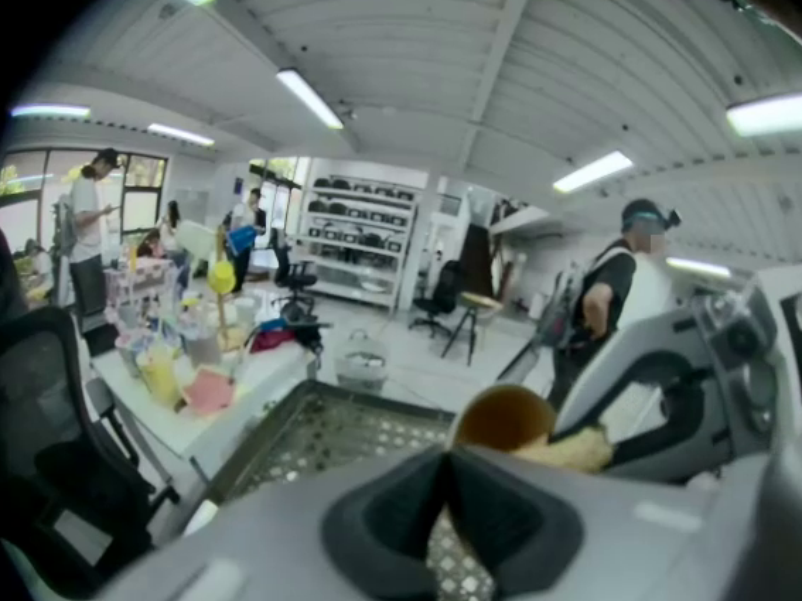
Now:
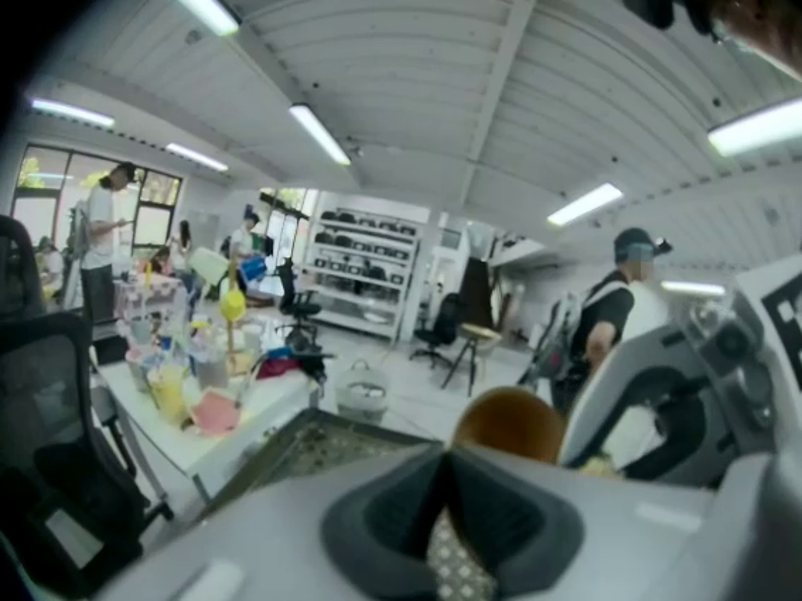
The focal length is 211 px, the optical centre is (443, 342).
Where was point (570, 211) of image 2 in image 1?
[577, 178]
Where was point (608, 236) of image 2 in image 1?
[616, 207]
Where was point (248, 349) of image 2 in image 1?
[240, 323]
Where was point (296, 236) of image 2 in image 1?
[289, 207]
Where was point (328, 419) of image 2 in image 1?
[327, 390]
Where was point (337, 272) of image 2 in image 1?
[332, 241]
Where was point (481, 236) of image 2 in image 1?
[482, 202]
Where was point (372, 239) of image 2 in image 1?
[368, 206]
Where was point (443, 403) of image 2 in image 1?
[443, 372]
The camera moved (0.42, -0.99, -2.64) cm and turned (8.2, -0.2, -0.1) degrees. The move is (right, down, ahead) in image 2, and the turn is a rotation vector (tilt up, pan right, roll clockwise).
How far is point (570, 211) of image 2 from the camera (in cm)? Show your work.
Same point in image 1: (577, 178)
Lens distortion: too large to triangulate
Depth by eye ≈ 207.0 cm
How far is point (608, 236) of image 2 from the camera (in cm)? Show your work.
Same point in image 1: (616, 207)
Lens distortion: too large to triangulate
Depth by eye ≈ 269.2 cm
